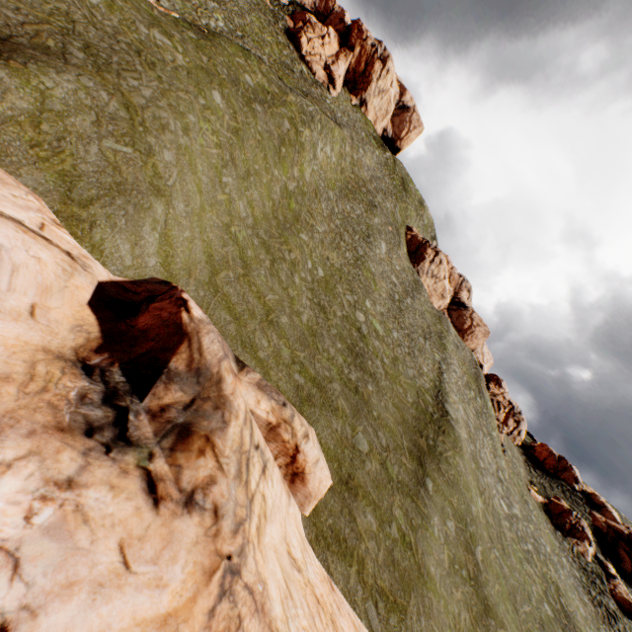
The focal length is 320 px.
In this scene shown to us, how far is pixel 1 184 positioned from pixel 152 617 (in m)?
11.4

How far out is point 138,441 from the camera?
7840 mm

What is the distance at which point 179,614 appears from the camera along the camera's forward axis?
19.8 ft

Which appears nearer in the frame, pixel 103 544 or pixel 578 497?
pixel 103 544

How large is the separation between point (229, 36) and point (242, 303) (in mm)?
41444

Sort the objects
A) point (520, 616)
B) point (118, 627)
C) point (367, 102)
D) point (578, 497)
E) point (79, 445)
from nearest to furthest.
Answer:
point (118, 627), point (79, 445), point (520, 616), point (578, 497), point (367, 102)

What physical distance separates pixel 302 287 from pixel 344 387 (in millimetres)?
8280

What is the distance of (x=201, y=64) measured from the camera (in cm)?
2088

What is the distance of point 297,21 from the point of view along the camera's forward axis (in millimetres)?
55344

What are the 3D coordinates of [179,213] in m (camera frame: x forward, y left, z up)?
(14.78, 6.40, 4.78)

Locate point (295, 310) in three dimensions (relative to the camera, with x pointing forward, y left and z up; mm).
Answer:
(22359, 1432, 384)

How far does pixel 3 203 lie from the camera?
8344 millimetres

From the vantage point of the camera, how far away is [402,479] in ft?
64.8

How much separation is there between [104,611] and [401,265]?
48.6 metres

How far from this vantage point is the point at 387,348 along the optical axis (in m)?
30.7

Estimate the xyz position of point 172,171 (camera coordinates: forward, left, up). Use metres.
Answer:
(14.82, 6.74, 6.78)

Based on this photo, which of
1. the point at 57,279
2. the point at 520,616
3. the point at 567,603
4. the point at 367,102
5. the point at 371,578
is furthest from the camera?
the point at 367,102

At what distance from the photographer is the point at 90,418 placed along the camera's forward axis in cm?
732

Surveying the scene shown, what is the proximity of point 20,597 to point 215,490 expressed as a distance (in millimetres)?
4013

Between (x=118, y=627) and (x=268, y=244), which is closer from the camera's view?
(x=118, y=627)

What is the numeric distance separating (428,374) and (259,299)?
22365 mm

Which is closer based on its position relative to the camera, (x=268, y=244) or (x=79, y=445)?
(x=79, y=445)

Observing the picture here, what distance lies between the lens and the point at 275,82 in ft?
99.5
